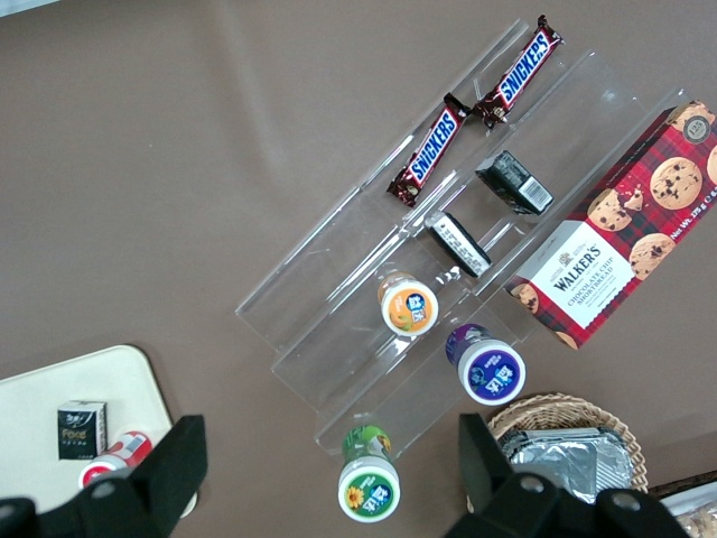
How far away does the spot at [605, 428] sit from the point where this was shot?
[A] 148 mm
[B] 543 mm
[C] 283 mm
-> B
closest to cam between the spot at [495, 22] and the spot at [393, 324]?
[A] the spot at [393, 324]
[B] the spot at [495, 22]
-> A
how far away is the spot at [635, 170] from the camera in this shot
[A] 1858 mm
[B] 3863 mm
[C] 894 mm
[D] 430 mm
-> D
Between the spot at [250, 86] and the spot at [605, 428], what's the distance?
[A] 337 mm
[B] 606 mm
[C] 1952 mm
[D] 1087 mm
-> B
